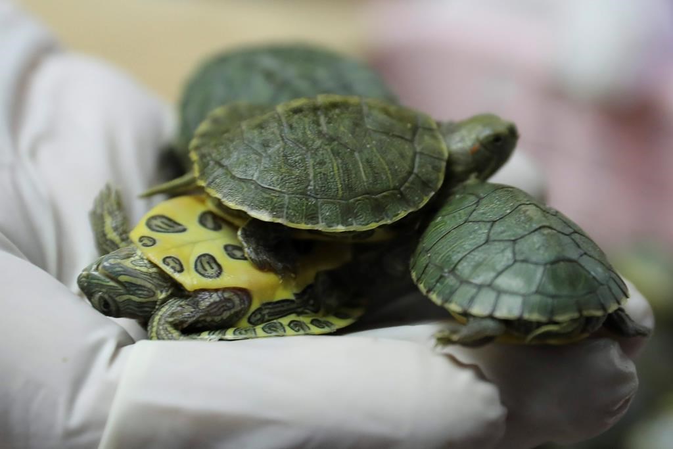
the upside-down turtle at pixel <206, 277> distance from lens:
12.3 centimeters
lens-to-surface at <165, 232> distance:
12.8 centimeters
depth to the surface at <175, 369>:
11.1 centimeters
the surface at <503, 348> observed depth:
11.6 centimeters
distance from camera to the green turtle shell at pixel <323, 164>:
12.6 centimeters
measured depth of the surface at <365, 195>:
12.5 centimeters
